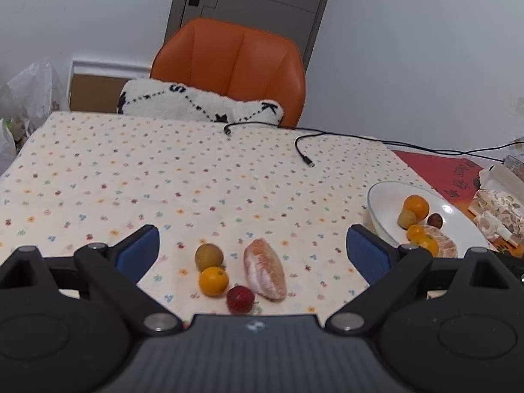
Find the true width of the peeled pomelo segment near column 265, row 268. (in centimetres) about 3.5 centimetres
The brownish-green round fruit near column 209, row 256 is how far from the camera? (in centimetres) about 26.7 centimetres
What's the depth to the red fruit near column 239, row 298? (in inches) about 9.2 inches
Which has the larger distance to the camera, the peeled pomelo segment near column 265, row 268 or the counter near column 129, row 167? the counter
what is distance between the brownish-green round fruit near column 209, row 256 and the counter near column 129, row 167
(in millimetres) about 186 millimetres
